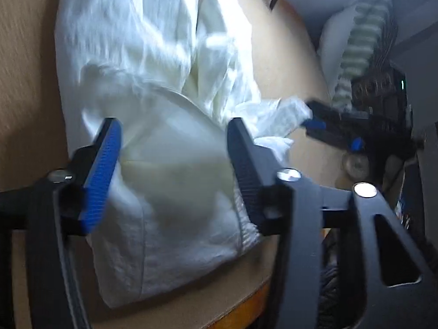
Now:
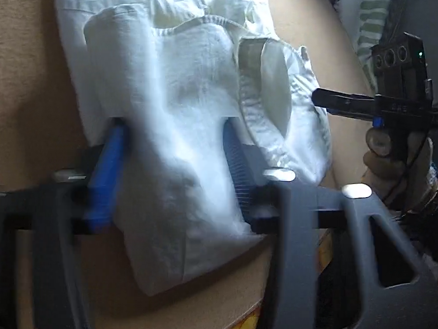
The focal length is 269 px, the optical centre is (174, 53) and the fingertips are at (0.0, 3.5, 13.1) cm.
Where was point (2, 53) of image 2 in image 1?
[1, 75]
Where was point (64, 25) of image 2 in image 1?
[62, 58]
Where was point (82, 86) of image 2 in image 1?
[73, 120]
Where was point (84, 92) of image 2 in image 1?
[74, 125]
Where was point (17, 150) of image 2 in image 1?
[8, 167]
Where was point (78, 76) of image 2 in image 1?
[70, 109]
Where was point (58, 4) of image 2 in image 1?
[58, 36]
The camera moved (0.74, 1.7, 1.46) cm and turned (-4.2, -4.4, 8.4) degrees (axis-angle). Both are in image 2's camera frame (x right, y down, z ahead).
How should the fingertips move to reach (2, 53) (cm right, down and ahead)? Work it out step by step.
Match in image 1: (1, 75)
Lens distortion: noticeable, but triangulation still works here
Without the rotation = (1, 75) rotated by (4.2, 4.4, -8.4) degrees = (33, 77)
Shift in x = 33 - 2 = 31 px
Pixels from centre = 33 - 174 = -141 px
Depth = (focal length · move right - pixels from centre · move ahead) / shift = (269 · 0.74 - (-141) · 1.46) / 31 = (199.06 - (-205.86)) / 31 = 404.92 / 31 = 13.1 cm
Right of the camera ≈ -9.9 cm
Down from the camera ≈ 0.0 cm
From the fingertips = (right, down, depth) - fingertips = (-9.9, 0.0, 13.1) - (0.0, 3.5, 13.1) = (-9.9, -3.5, 0.0) cm
Would the fingertips close on that exact spot? no
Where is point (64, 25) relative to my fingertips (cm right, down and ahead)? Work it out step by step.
Match in image 1: (62, 58)
Lens distortion: too large to triangulate
Depth by eye ≈ 15.3 cm
Right of the camera ≈ -6.7 cm
Down from the camera ≈ -1.7 cm
From the fingertips = (right, down, depth) - fingertips = (-6.7, -1.7, 15.3) - (0.0, 3.5, 13.1) = (-6.7, -5.2, 2.2) cm
Would the fingertips close on that exact spot? no
